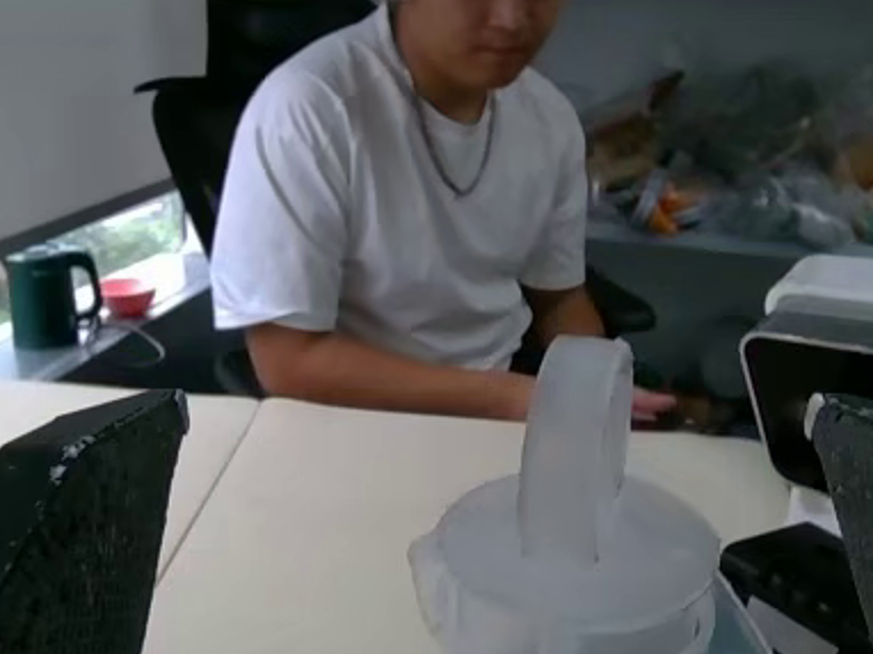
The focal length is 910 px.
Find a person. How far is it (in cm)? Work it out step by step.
Position in the image: (412, 193)
Opposite edges: (242, 119), (571, 109)
Size in pixels = sqrt((571 - 242)^2 + (119 - 109)^2) = 329 px
Real size: about 34.9 cm
Depth = focal length * real size / size in pixels = 910 * 34.9 / 329 = 96.5 cm
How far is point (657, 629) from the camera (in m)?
0.117
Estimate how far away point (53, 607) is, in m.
0.070
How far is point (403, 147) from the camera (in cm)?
87.8
